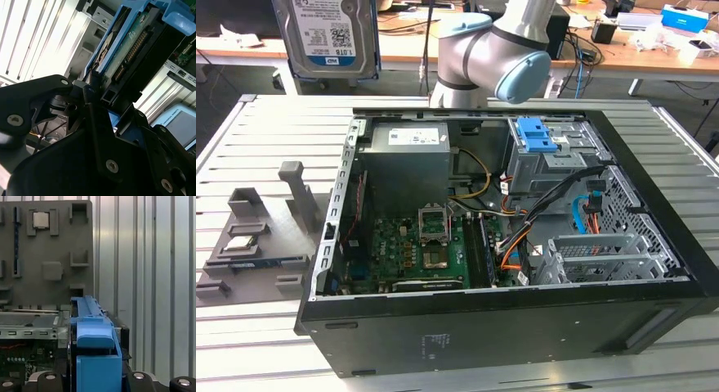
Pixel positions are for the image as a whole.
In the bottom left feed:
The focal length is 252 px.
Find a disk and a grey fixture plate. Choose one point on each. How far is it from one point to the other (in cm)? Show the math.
Disk: at (94, 362), depth ≈ 11.6 cm
Grey fixture plate: at (44, 254), depth ≈ 52.3 cm
Difference in the image plane ≈ 9.5 cm
Depth difference = 52.3 - 11.6 = 40.7 cm
Distance = √(difference in the image plane² + depth difference²) = √(9.5² + 40.7²) = 41.8 cm
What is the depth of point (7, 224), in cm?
52.4
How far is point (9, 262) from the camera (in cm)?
52.1
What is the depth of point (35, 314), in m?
0.466
